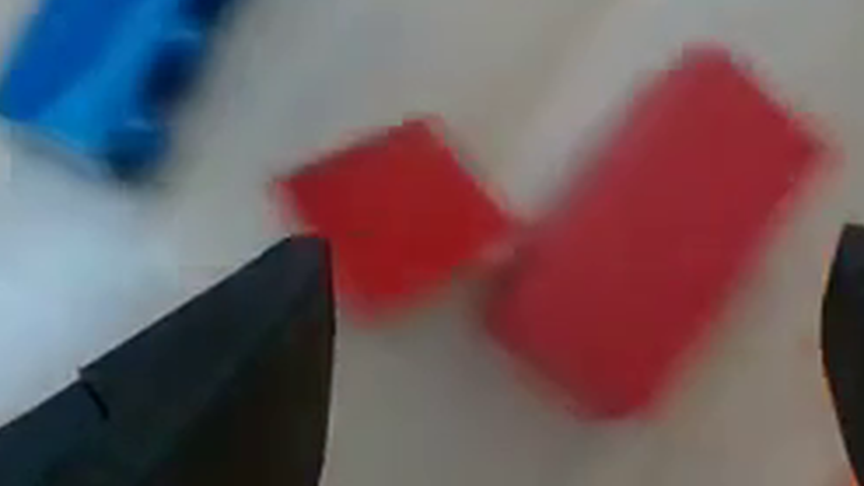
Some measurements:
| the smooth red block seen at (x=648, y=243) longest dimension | 0.062 m. |
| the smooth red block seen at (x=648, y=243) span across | 0.033 m. |
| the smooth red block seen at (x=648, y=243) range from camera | 0.189 m. |
